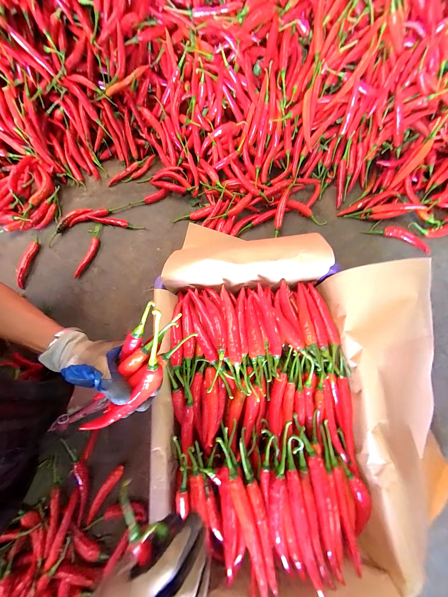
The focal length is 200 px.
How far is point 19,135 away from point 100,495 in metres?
0.918

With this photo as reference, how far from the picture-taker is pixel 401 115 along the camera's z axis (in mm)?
486

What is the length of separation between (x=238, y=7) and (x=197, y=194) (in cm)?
37.7

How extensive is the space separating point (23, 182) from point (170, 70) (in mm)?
503

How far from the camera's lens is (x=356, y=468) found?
0.309 m

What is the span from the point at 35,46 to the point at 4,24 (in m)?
0.059

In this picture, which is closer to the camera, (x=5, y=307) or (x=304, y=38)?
(x=5, y=307)

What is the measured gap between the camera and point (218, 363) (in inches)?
12.73

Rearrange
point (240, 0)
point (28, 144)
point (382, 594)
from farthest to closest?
point (28, 144) > point (240, 0) > point (382, 594)

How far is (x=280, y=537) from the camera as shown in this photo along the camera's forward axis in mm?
263

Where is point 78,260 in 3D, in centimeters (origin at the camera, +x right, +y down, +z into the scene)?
(-38.0, -10.1, 53.4)

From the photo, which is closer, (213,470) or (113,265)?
(213,470)

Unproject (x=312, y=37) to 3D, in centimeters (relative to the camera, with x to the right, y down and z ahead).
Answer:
(21.7, -64.3, 50.2)

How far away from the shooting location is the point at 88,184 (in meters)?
0.587

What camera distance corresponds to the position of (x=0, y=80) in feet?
1.685

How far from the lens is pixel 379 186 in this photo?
525 mm

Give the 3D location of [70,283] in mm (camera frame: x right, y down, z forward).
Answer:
(-390, -37, 517)

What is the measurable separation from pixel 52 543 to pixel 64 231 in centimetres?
65.6

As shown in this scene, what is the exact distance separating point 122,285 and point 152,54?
0.624 meters

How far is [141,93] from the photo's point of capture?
0.550 m

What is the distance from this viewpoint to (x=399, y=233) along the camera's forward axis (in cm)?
50.2

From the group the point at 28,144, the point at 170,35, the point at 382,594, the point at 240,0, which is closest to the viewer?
the point at 382,594

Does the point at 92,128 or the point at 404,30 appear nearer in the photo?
the point at 404,30
